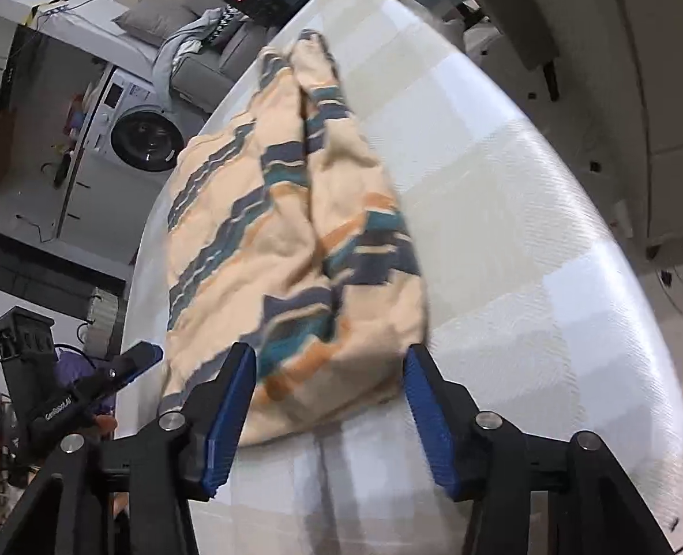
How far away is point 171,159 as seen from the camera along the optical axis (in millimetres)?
2136

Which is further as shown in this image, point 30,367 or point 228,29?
point 228,29

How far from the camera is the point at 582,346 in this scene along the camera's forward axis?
9.7cm

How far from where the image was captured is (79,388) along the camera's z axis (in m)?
0.247

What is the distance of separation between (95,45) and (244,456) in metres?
2.381

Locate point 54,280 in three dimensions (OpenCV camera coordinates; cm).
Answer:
(-290.6, 6.2, 272.1)

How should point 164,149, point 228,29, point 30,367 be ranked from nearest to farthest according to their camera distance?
point 30,367
point 228,29
point 164,149

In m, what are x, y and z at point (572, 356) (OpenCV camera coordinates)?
(0.078, 0.027, 0.099)

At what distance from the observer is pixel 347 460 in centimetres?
14.9

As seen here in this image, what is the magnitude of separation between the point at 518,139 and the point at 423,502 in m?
0.161

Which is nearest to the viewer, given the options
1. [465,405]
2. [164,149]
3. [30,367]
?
[465,405]

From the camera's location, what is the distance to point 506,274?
0.428 feet

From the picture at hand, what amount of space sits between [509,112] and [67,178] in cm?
324.8

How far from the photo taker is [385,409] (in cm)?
14.6

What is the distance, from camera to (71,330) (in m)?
1.988

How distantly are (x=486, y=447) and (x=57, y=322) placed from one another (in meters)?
2.796

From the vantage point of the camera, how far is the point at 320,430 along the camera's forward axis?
168mm

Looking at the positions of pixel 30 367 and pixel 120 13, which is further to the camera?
pixel 120 13

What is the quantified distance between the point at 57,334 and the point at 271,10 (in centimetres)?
244.6

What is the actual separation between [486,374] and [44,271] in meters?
3.989

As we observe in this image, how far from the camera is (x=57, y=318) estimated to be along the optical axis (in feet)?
6.384

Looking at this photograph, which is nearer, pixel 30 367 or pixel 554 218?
pixel 554 218

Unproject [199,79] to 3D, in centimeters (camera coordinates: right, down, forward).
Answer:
(-73.0, -102.7, 151.8)
